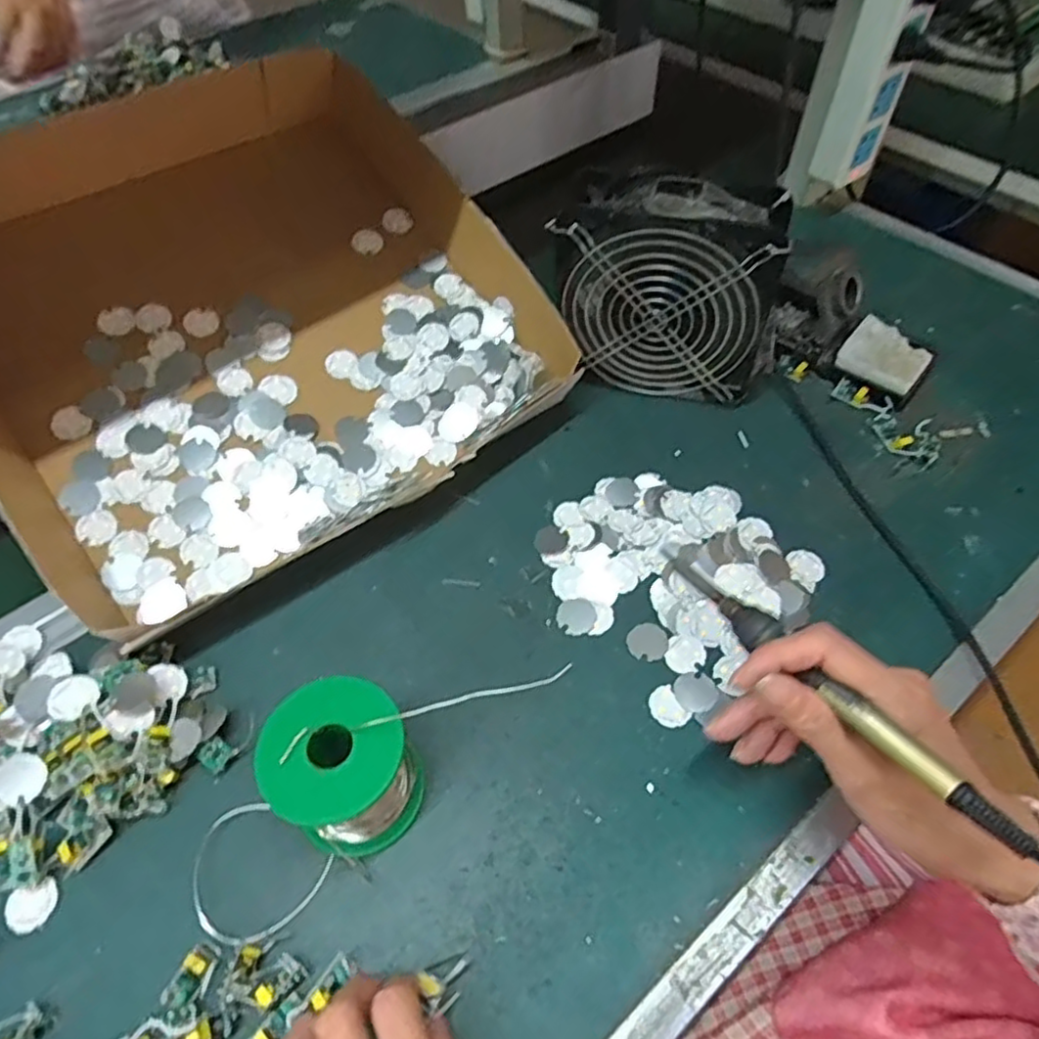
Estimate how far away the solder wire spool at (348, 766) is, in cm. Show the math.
Opposite edges: (340, 675), (340, 855)
Actual span ≈ 9.3 cm
Span in the image = 855 - 675 = 180 px
Focal length ≈ 670 px
Depth = focal length × actual span / span in the image = 670 × 9.3 / 180 = 34.6 cm
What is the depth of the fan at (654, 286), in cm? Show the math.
Opposite edges: (544, 225), (790, 225)
Actual span ≈ 18.1 cm
Span in the image = 790 - 544 = 246 px
Depth = focal length × actual span / span in the image = 670 × 18.1 / 246 = 49.3 cm
